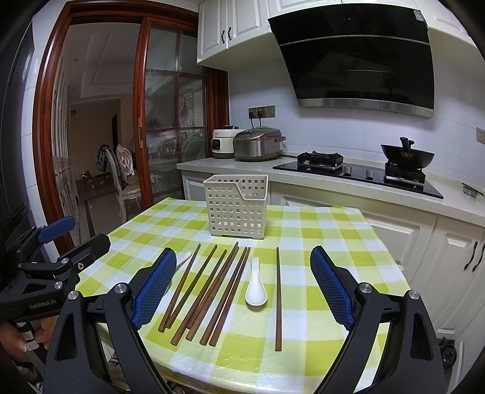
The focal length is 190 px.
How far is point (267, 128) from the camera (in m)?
1.148
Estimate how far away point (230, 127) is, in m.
1.368
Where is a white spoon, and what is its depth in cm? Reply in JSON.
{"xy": [256, 296], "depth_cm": 26.8}
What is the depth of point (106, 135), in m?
4.071
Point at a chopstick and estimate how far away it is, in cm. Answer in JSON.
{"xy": [177, 309], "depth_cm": 25.4}
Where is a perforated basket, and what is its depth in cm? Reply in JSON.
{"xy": [236, 198], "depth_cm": 43.7}
